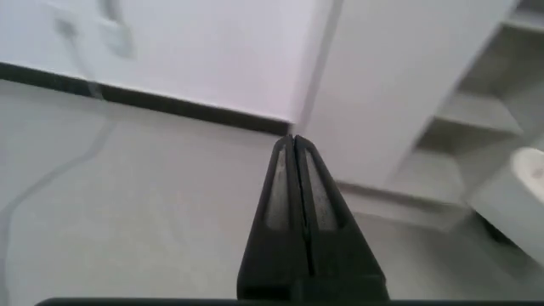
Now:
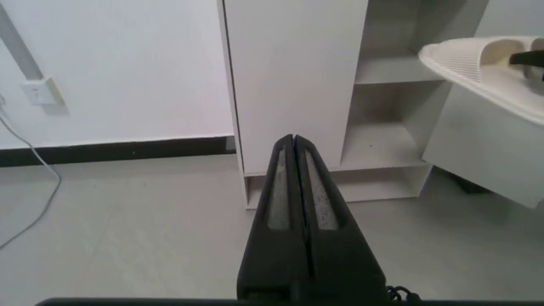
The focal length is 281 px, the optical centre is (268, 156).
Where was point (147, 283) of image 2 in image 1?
[183, 243]
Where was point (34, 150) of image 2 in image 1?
[92, 83]
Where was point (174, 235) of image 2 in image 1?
[212, 204]
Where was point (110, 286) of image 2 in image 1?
[151, 236]
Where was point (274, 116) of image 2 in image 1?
[342, 130]
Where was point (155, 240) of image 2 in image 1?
[195, 204]
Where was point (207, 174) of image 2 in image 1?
[250, 150]
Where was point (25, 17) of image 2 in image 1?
out of view
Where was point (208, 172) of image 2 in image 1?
[251, 149]
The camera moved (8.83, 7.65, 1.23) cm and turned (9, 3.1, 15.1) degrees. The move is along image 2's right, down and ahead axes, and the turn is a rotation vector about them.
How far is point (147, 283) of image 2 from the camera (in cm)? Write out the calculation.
Match in image 1: (183, 243)
Lens distortion: small
Without the rotation = (183, 243) rotated by (-9, -3.1, -15.1) degrees = (194, 319)
Disparity in x = 194 - 147 = 47 px
Pixels from centre = 194 - 268 = -74 px
Depth = (focal length * move right - pixels from centre * move ahead) / disparity = (281 * 8.83 - (-74) * 1.23) / 47 = (2481.23 - (-91.02)) / 47 = 2572.25 / 47 = 54.7 cm
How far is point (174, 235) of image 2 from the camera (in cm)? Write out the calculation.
Match in image 1: (212, 204)
Lens distortion: small
Without the rotation = (212, 204) rotated by (-9, -3.1, -15.1) degrees = (215, 267)
Disparity in x = 215 - 174 = 41 px
Pixels from centre = 215 - 268 = -53 px
Depth = (focal length * move right - pixels from centre * move ahead) / disparity = (281 * 8.83 - (-53) * 1.23) / 41 = (2481.23 - (-65.19)) / 41 = 2546.42 / 41 = 62.1 cm
